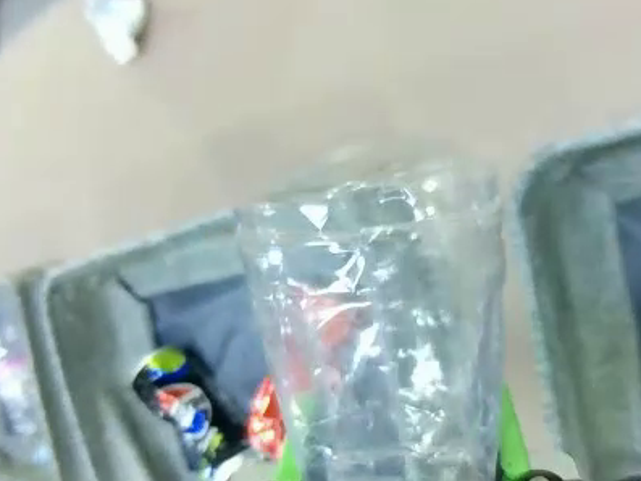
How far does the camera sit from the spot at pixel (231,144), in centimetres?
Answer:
around 43.7 cm
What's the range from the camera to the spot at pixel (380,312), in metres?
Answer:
around 0.103 m
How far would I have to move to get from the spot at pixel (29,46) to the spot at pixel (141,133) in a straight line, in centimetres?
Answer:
around 23.3 cm
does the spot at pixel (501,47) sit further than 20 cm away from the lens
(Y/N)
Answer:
Y
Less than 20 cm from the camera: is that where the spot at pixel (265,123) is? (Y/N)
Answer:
N
